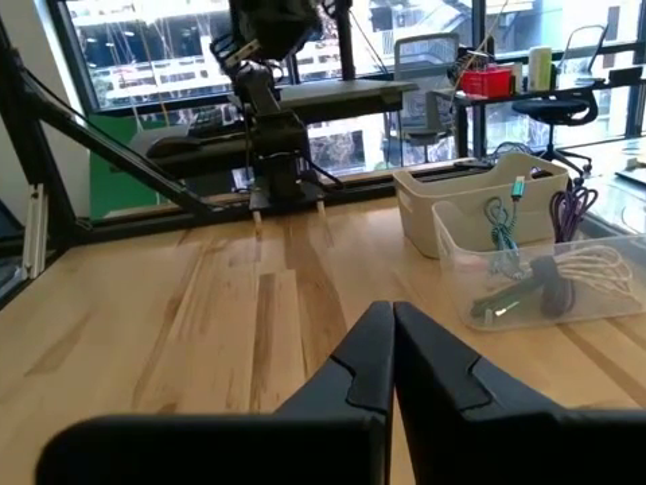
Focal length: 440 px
camera range gap the surface at (x=471, y=146) over the surface at (x=475, y=256) (centimetres) = 256
camera range gap the surface at (x=136, y=354) over the surface at (x=611, y=348) (centimetres) = 9
camera range gap the surface at (x=553, y=156) over the surface at (x=470, y=135) (centimetres) = 47
the surface at (x=374, y=147) depth (centimetres) = 324
